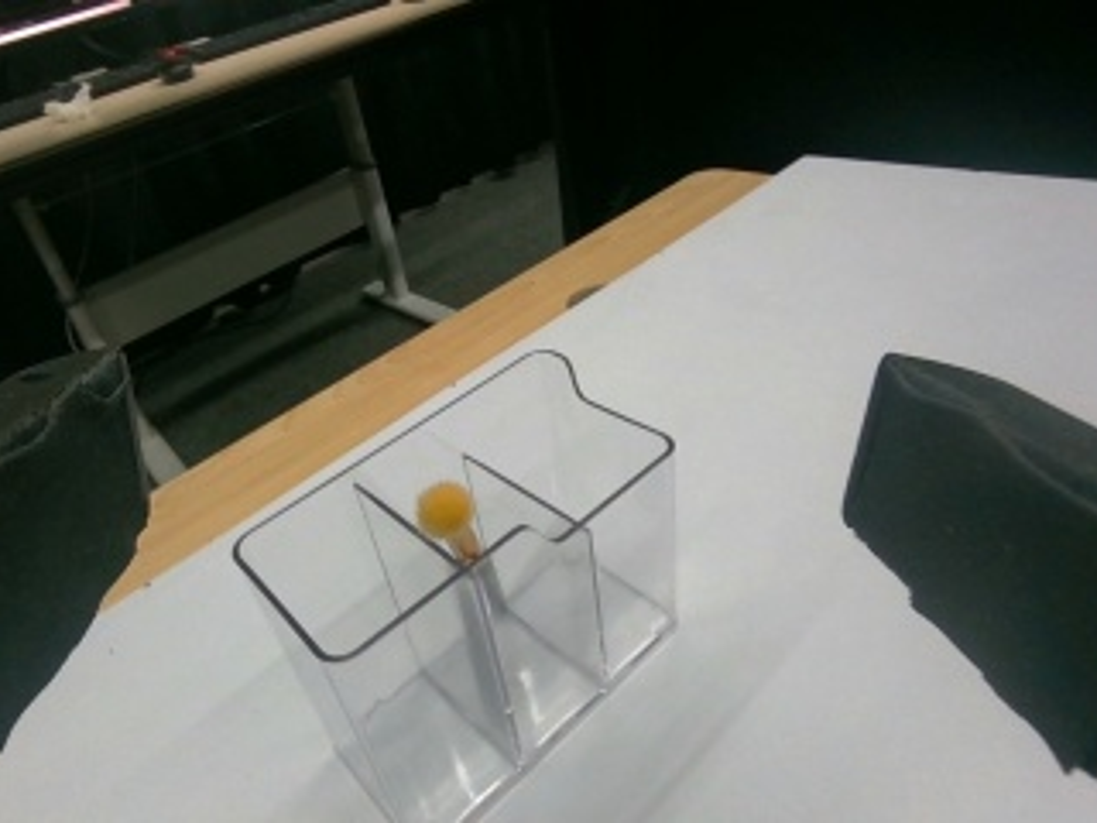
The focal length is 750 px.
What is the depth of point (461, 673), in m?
0.202
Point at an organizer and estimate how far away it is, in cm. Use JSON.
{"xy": [461, 656], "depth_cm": 19.9}
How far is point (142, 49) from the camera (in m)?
1.451
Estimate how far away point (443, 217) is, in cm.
249.6
